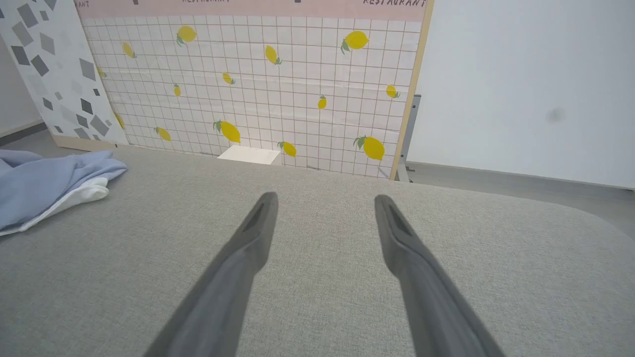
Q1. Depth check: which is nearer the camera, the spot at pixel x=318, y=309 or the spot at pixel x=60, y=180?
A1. The spot at pixel x=318, y=309.

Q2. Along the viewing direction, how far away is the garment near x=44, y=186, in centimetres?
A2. ~30.3 centimeters.

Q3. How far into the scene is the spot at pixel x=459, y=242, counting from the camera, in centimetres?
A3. ~30.1 centimeters.

